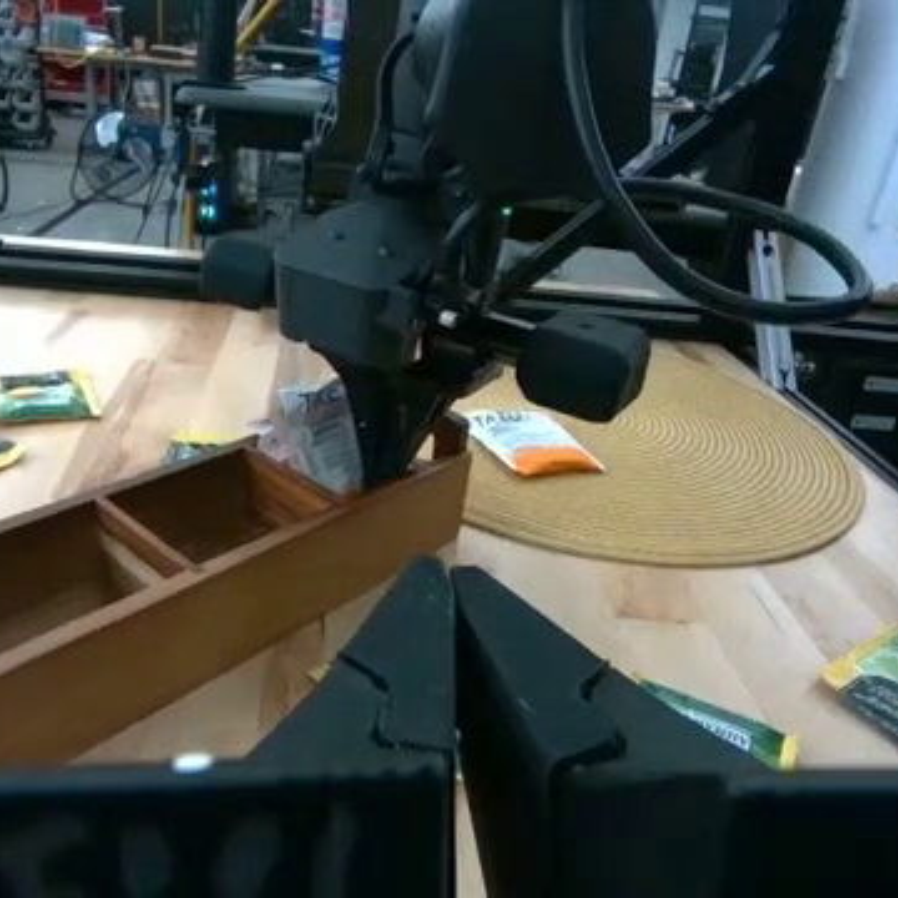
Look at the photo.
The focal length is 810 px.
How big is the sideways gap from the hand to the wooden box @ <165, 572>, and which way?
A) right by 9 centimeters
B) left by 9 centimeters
B
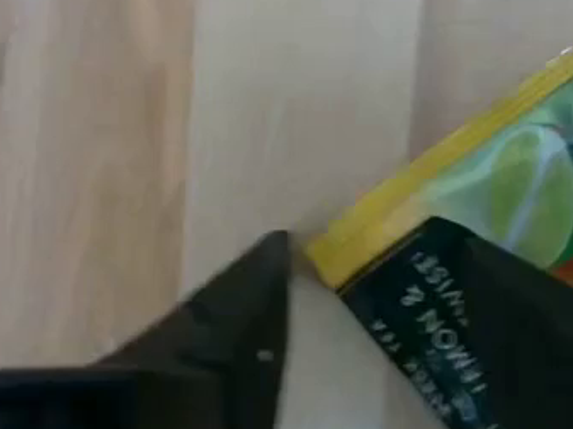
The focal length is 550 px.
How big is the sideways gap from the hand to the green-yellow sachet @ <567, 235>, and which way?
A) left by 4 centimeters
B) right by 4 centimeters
B
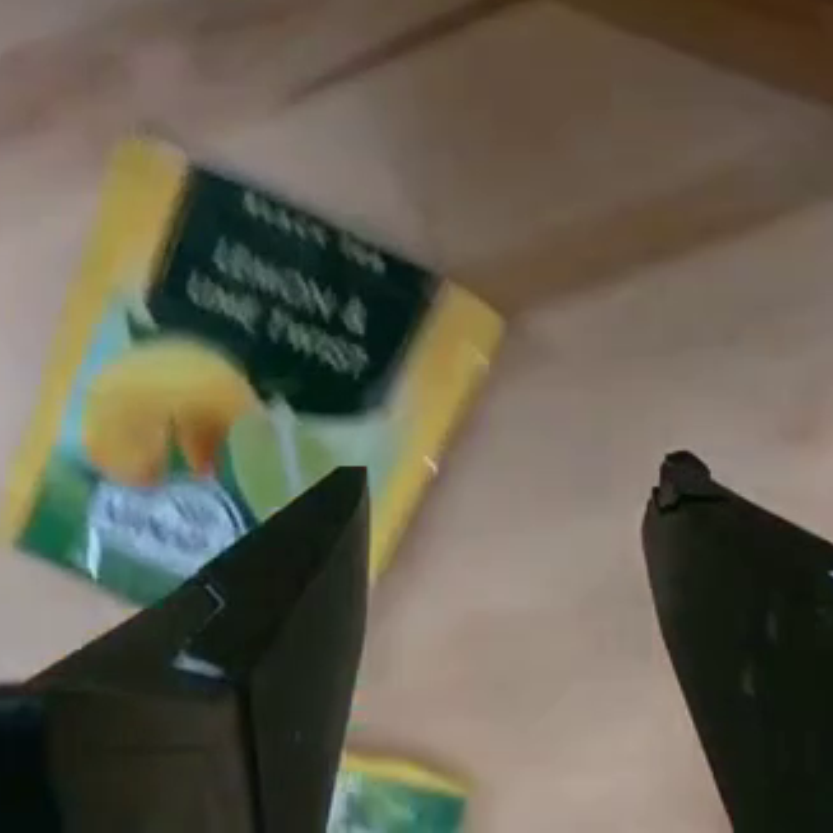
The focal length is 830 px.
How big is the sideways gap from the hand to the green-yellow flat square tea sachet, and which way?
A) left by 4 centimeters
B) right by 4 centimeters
A
